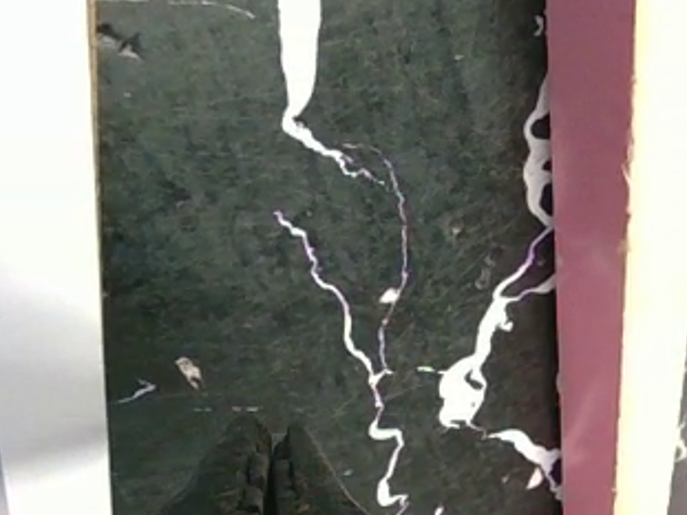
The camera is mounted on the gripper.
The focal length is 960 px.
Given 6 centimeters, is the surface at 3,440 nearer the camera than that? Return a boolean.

False

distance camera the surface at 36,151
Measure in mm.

114 millimeters.

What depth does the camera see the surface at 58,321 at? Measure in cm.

13.1 centimeters.

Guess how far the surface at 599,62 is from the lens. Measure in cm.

13.7 centimeters.

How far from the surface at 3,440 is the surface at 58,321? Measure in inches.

0.9 inches.

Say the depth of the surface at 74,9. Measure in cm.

10.6 centimeters.

